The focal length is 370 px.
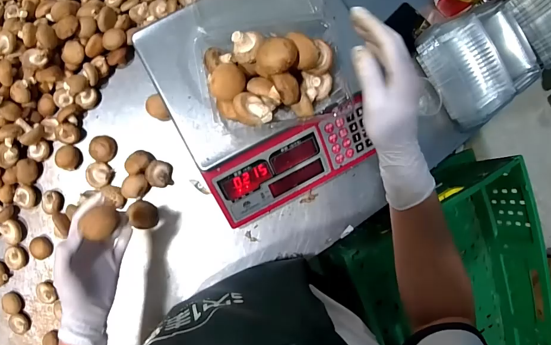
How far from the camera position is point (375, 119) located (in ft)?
1.091

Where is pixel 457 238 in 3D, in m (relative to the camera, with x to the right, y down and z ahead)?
(0.433, 0.145, 0.771)

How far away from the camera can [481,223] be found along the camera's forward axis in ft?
2.461

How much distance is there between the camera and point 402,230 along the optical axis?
1.227 feet

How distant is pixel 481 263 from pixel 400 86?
0.642 m

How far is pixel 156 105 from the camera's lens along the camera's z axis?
52.6 cm

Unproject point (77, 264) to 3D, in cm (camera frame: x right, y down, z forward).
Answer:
(-21.2, 9.9, 34.4)

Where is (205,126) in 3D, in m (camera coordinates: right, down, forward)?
(-0.088, -0.058, 0.453)

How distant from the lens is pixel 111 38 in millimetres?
508

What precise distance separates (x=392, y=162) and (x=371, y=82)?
0.264ft

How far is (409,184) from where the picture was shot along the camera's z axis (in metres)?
0.348

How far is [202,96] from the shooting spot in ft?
1.488

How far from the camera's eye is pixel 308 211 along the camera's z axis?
56.3 centimetres

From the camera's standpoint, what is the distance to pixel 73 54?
503 millimetres
